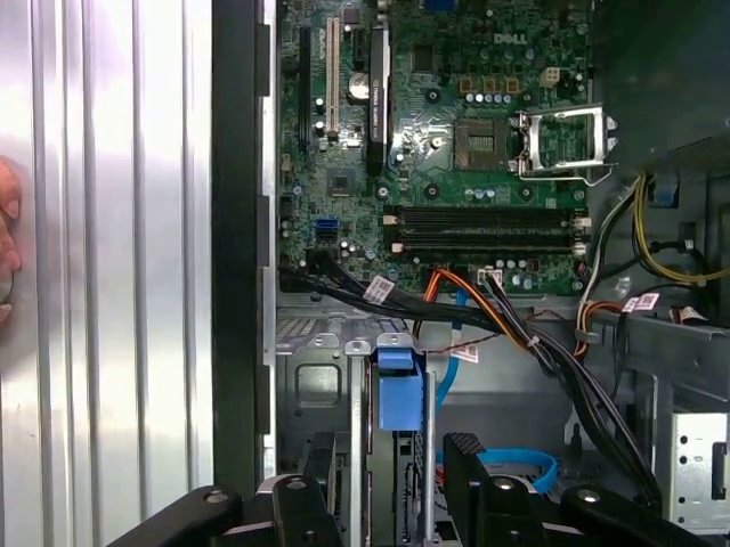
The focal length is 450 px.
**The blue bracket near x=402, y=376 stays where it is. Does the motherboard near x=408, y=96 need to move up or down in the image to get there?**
down

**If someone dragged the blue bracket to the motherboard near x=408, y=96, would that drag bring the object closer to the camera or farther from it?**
farther

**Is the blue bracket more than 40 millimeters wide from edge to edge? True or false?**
false

